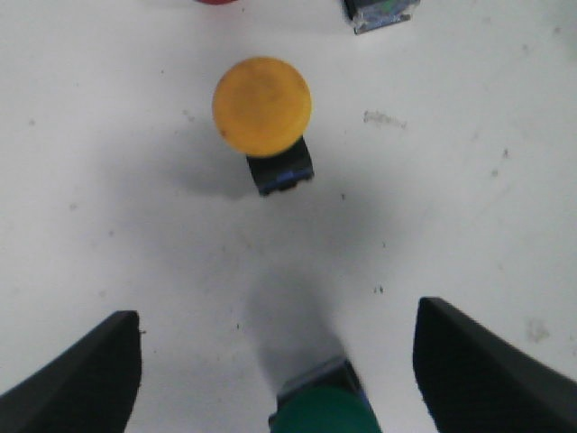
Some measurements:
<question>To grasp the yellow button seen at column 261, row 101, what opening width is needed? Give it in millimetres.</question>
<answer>36 mm</answer>
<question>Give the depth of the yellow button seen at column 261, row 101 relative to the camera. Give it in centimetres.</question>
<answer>15.8 cm</answer>
